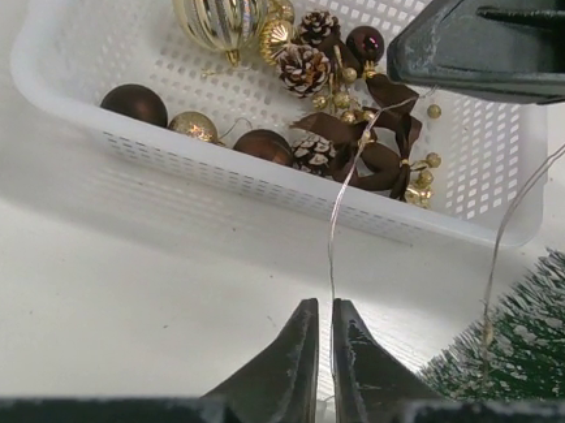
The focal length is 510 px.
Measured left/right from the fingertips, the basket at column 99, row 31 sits 16 cm to the left.
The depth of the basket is 36 cm.
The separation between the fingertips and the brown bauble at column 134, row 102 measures 28 cm.
